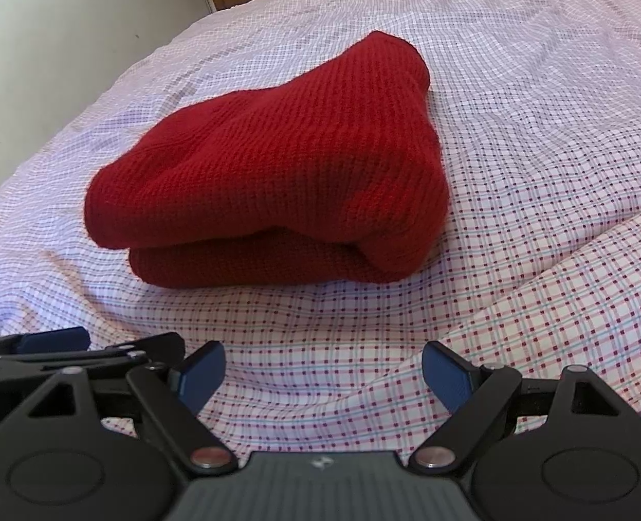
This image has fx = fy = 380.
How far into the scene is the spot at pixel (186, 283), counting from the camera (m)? 0.230 meters
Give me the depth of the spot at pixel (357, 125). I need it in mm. 162 millimeters
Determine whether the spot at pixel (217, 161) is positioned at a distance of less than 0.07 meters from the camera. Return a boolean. false
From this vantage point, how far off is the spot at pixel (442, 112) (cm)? 30.5 centimeters
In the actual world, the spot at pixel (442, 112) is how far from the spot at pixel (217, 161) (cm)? 22.2 centimeters
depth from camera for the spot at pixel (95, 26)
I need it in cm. 183.7 centimeters
